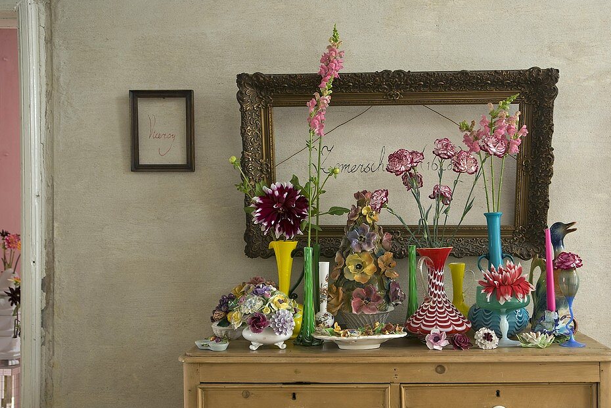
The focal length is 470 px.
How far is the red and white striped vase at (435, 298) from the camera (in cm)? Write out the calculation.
Endpoints: (446, 246), (447, 335)
True size ≈ 26.9 cm
Size in pixels = √((447 - 446)² + (335 - 246)²) = 89 px
Distance from the camera = focal length · true size / size in pixels = 470 · 26.9 / 89 = 142.1 cm
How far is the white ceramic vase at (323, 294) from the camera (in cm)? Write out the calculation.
Endpoints: (325, 261), (325, 327)
True size ≈ 21.1 cm
Size in pixels = 327 - 261 = 66 px
Distance from the camera = focal length · true size / size in pixels = 470 · 21.1 / 66 = 150.3 cm
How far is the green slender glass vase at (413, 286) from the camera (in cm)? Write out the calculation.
Endpoints: (413, 245), (412, 314)
True size ≈ 22.7 cm
Size in pixels = √((413 - 412)² + (314 - 245)²) = 69 px
Distance from the camera = focal length · true size / size in pixels = 470 · 22.7 / 69 = 154.6 cm
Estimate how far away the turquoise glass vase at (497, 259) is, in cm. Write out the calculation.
Endpoints: (500, 211), (481, 328)
True size ≈ 37.0 cm
Size in pixels = √((500 - 481)² + (328 - 211)²) = 119 px
Distance from the camera = focal length · true size / size in pixels = 470 · 37.0 / 119 = 146.1 cm
